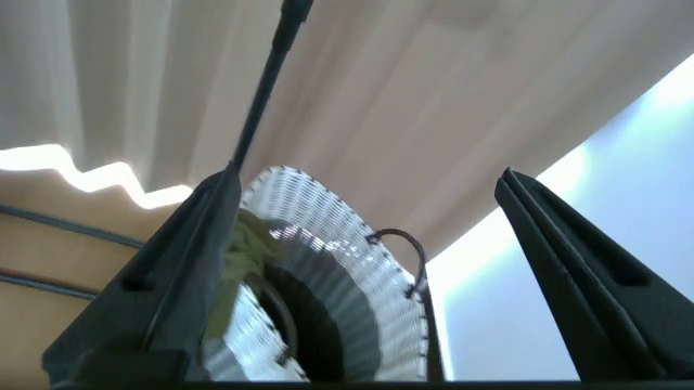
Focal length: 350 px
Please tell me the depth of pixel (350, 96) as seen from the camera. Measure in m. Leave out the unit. 0.917
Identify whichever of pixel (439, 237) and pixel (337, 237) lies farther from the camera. pixel (439, 237)
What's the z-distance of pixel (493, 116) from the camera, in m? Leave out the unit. 0.907
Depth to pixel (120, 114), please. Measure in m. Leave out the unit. 0.886
